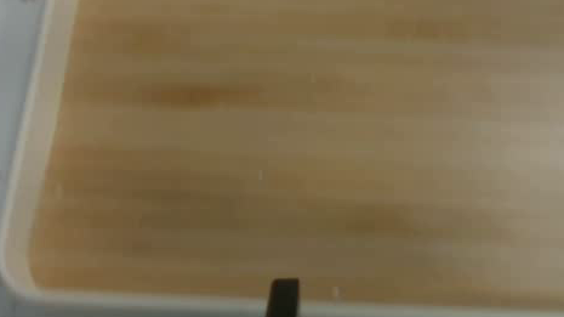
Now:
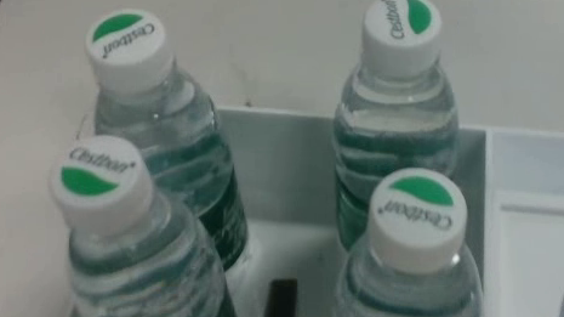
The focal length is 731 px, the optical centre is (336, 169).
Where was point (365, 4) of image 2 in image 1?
out of view
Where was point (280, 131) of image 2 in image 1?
out of view
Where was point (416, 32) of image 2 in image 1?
out of view
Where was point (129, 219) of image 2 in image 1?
out of view
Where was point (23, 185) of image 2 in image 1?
out of view
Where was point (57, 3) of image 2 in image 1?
out of view
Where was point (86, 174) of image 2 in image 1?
out of view
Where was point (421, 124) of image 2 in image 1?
out of view
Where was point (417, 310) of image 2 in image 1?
out of view
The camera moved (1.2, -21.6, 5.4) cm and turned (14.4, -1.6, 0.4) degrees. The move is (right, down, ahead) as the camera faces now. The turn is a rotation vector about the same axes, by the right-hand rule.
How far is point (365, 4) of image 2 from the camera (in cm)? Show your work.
In image 1: out of view, so can't triangulate
Estimated depth ≈ 57.4 cm
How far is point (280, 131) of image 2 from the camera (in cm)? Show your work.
In image 1: out of view, so can't triangulate
Estimated depth ≈ 41.5 cm
